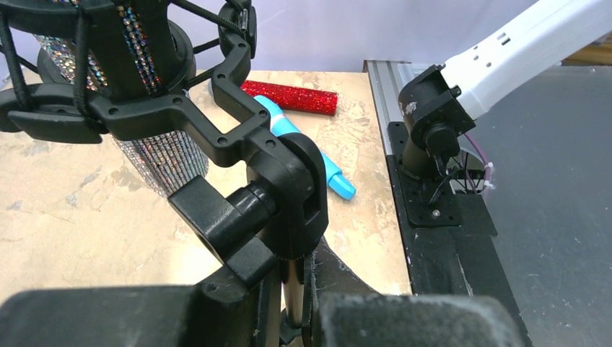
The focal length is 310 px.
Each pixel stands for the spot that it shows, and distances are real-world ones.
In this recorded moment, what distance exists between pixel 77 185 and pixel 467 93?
20.77 inches

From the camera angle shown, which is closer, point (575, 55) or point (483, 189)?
point (483, 189)

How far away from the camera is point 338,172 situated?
0.433m

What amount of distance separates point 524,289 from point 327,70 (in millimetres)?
522

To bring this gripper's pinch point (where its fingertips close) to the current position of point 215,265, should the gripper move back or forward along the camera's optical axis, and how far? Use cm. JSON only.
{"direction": "forward", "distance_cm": 22.5}

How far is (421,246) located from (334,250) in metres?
0.110

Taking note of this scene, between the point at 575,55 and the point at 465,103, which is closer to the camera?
the point at 465,103

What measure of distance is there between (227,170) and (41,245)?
0.247m

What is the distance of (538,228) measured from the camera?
0.406 metres

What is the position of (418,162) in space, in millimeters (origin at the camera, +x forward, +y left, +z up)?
(419, -146, 19)

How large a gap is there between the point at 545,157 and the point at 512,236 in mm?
181

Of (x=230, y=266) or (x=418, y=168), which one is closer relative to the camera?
(x=230, y=266)

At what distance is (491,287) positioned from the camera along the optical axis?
355 mm

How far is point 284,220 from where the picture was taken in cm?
9.7

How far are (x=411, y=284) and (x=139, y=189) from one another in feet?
1.276

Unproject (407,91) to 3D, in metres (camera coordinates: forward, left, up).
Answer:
(0.383, -0.119, 0.105)

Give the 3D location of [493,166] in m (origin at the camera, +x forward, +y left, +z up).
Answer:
(0.472, -0.280, 0.015)

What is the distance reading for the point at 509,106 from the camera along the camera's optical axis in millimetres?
567

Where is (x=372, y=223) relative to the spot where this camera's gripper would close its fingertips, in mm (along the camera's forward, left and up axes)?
(267, -90, -39)

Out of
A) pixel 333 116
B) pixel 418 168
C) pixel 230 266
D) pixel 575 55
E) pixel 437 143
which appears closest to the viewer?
pixel 230 266

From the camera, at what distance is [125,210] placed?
0.420m

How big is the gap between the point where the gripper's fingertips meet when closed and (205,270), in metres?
0.266

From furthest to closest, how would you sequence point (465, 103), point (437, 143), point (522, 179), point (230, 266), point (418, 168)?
point (522, 179)
point (418, 168)
point (437, 143)
point (465, 103)
point (230, 266)

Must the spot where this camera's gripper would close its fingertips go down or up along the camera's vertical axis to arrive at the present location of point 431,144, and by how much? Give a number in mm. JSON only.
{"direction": "up", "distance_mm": 61}

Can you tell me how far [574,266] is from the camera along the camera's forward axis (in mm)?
373

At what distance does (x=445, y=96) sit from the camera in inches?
13.38

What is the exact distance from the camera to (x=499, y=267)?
0.372 m
